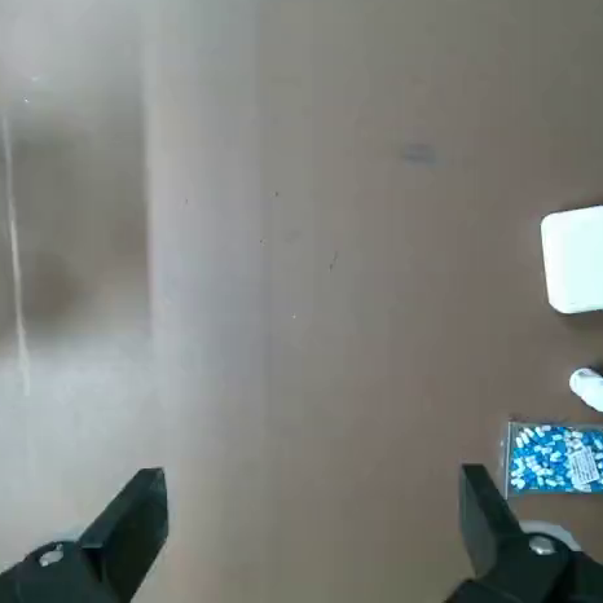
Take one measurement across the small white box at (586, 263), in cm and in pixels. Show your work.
True size ≈ 10.5 cm
Edges: (579, 209), (592, 309)
Size in the image = √((592 − 579)² + (309 − 209)²) = 101 px
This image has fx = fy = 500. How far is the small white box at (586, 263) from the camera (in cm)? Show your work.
Depth = focal length × true size ÷ size in the image = 500 × 10.5 ÷ 101 = 52.0 cm
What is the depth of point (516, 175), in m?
0.543
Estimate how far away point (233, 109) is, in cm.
54.7
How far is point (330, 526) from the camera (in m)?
0.612
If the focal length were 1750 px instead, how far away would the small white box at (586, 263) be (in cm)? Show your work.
Depth = focal length × true size ÷ size in the image = 1750 × 10.5 ÷ 101 = 181.9 cm
